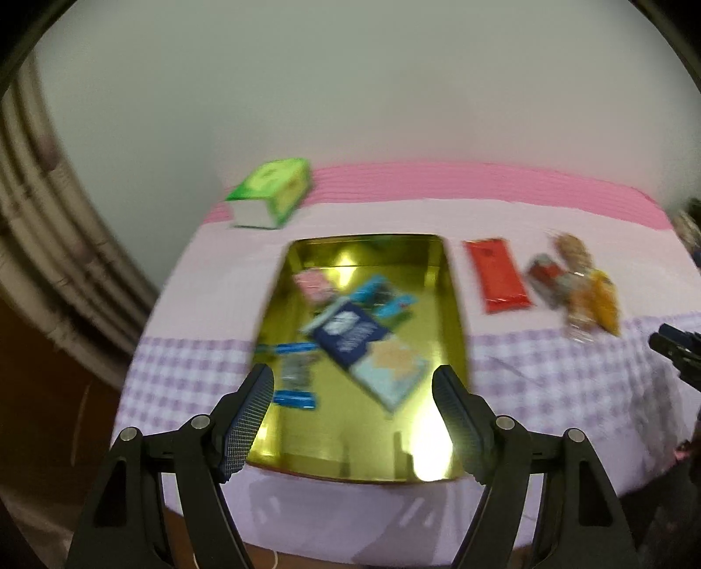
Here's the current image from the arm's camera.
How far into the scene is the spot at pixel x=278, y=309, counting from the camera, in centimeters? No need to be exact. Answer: 26 cm
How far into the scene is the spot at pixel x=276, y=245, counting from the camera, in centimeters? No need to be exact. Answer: 37 cm
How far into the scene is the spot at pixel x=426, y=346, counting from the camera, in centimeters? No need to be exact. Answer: 25 cm
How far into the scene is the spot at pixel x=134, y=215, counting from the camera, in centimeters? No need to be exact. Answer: 58 cm
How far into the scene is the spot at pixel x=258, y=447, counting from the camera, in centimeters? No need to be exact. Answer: 20 cm
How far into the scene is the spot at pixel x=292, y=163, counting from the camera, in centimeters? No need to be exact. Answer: 41 cm
